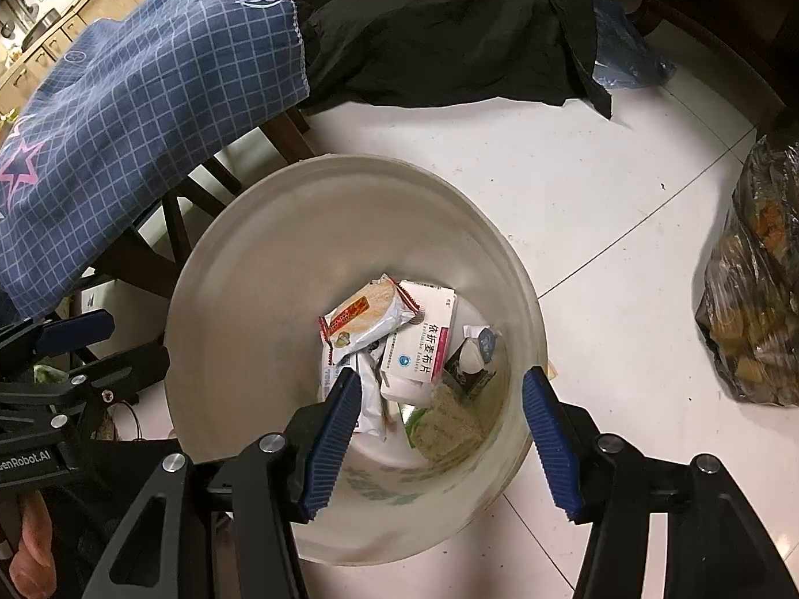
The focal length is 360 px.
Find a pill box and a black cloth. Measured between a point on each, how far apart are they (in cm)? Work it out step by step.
Pill box: at (426, 352), depth ~ 35.7 cm
Black cloth: at (444, 24), depth ~ 54.0 cm
Gap across the image ~ 56.2 cm
Depth gap = 54.0 - 35.7 = 18.3 cm
Total distance = sqrt(gap across the image**2 + depth gap**2) = sqrt(56.2**2 + 18.3**2) = 59.1 cm
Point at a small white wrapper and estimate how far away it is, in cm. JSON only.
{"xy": [471, 362], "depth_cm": 33.7}
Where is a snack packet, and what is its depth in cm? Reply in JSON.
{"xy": [369, 317], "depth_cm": 33.2}
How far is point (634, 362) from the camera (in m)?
0.47
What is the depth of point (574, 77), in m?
0.60
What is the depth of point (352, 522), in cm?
19.5
